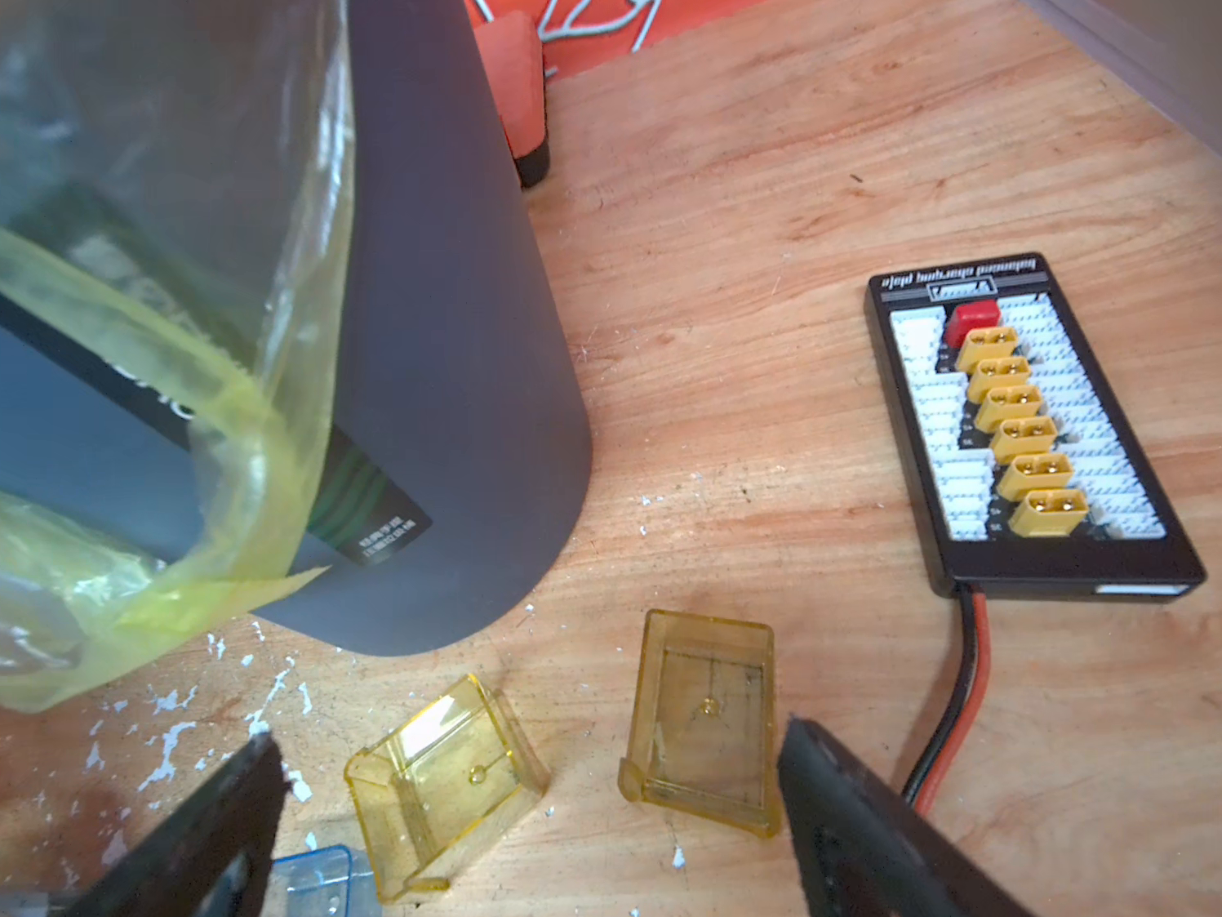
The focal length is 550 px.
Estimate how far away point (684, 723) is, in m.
0.21
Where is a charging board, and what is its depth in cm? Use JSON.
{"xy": [1028, 420], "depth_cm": 20.0}
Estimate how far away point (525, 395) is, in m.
0.20
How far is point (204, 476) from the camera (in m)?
0.11
